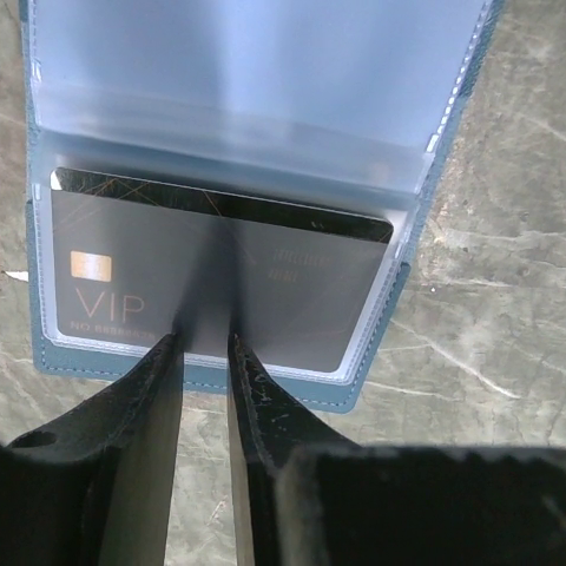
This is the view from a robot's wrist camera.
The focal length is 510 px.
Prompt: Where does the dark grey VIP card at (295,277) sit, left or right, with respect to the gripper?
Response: right

